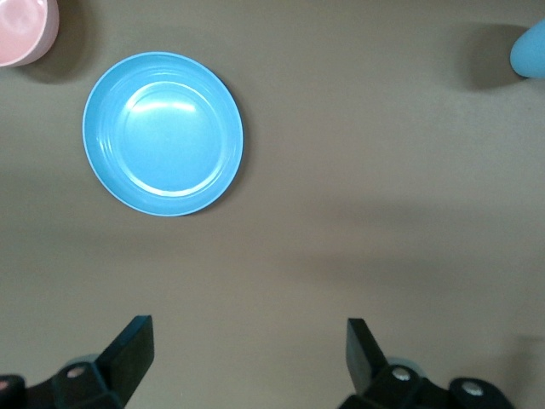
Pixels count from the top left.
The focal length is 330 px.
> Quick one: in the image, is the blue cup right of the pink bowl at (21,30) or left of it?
right
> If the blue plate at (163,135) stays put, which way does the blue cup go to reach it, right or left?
left
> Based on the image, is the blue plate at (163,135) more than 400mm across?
nope
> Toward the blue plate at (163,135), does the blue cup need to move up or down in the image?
down
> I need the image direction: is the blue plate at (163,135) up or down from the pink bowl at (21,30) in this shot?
down
